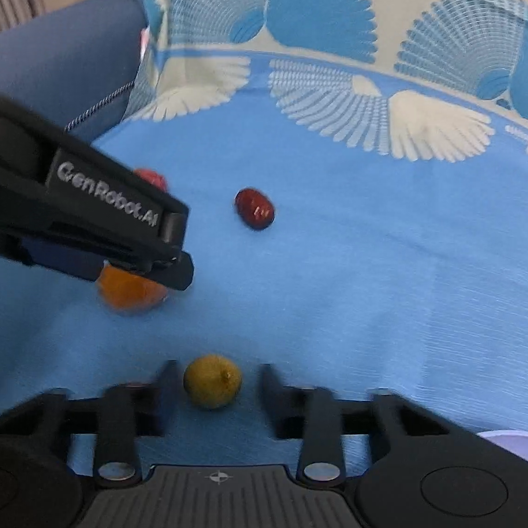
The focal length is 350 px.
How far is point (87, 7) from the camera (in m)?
0.309
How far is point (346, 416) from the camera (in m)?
0.083
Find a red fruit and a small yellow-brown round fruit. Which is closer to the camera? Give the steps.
Red fruit: pixel (255, 208), depth ≈ 22.7 cm
Small yellow-brown round fruit: pixel (211, 376), depth ≈ 15.7 cm
Comparison: 15.7 < 22.7
Closer to the camera: small yellow-brown round fruit
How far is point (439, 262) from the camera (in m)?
0.198
